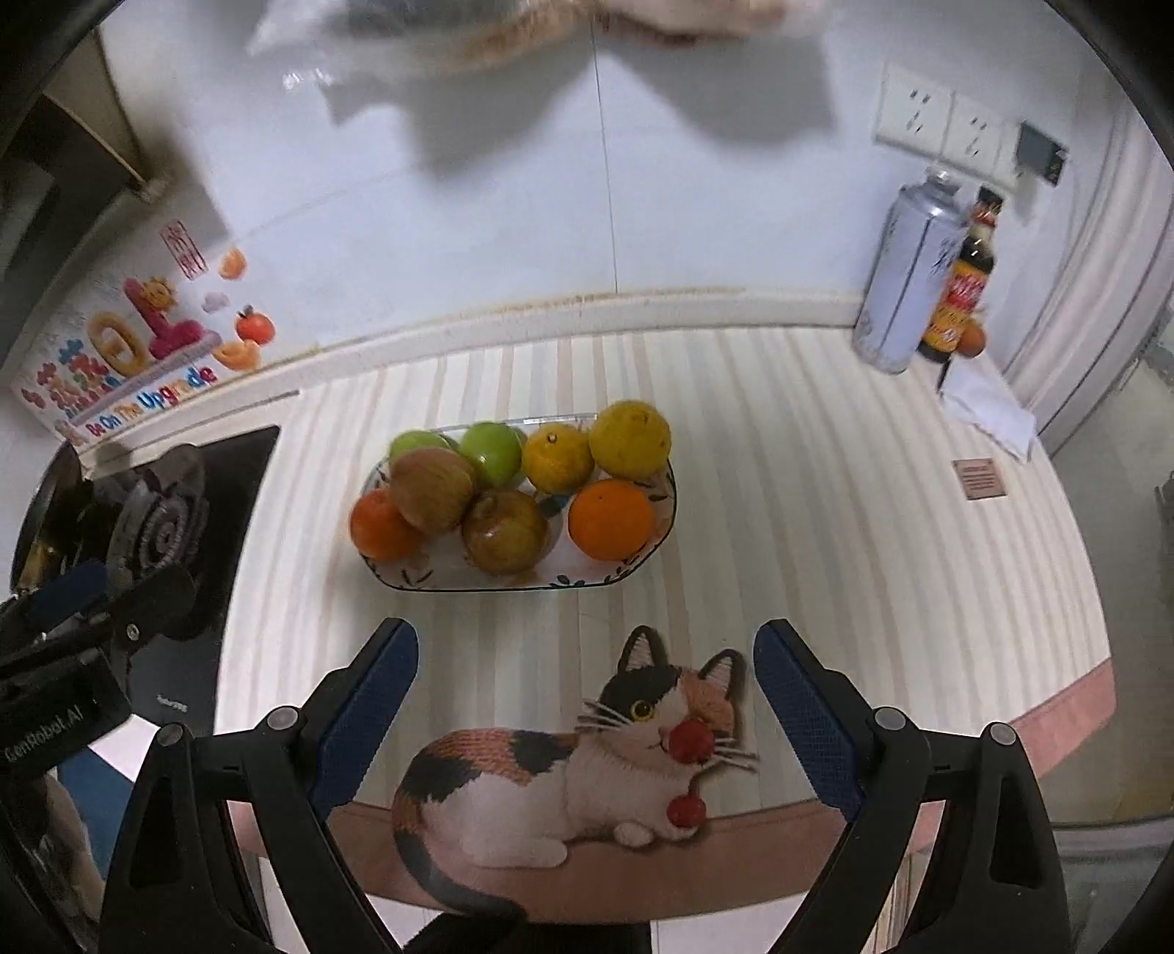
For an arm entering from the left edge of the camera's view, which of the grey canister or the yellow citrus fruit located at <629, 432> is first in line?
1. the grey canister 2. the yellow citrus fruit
2
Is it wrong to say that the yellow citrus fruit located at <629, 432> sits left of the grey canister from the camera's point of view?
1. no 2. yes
1
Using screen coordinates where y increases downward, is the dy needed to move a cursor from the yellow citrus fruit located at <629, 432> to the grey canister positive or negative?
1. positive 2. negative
2
